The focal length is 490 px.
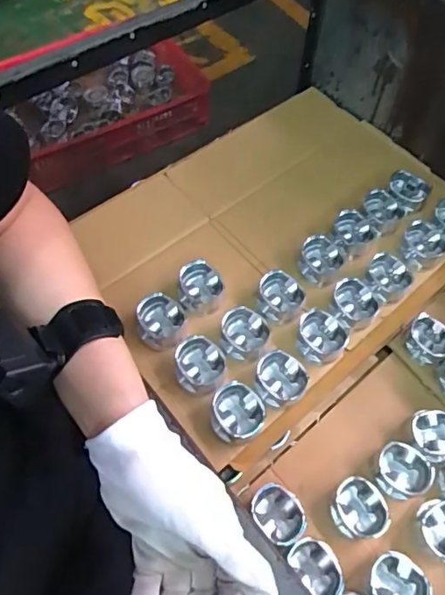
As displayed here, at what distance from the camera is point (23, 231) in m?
0.39

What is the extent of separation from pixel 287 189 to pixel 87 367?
26.77 inches

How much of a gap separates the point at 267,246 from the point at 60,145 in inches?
32.77

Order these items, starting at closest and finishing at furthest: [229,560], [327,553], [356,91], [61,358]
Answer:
[229,560], [61,358], [327,553], [356,91]

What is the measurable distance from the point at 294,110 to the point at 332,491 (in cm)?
74.5

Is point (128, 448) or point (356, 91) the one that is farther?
point (356, 91)

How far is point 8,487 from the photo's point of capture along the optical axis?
39.8cm

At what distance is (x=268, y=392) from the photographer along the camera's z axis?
27.89 inches

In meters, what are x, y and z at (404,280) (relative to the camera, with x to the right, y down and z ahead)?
(0.300, -0.029, 0.793)

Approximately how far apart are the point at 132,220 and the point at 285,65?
107.9 cm

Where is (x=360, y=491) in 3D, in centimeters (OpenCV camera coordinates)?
(19.7, 27.3, 70.9)

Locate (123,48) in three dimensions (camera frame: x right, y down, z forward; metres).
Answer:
(-0.149, -0.374, 0.724)

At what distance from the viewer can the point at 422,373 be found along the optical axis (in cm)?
81.3

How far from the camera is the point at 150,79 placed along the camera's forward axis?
1.56 meters

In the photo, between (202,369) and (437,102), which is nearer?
(202,369)

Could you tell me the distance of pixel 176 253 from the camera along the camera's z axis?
86.0cm

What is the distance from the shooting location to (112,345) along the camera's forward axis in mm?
354

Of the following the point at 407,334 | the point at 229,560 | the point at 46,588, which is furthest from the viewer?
the point at 407,334

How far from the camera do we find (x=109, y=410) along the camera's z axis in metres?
0.33

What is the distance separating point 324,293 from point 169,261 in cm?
26.9

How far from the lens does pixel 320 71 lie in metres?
1.02

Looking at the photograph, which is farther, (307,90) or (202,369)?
(307,90)

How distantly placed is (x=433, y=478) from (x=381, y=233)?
401mm
